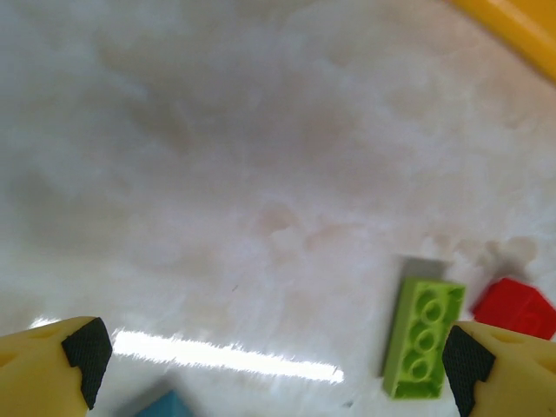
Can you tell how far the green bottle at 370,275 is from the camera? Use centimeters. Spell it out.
Not in the image.
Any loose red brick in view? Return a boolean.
True
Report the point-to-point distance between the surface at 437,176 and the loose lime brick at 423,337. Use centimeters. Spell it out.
Nine centimetres.
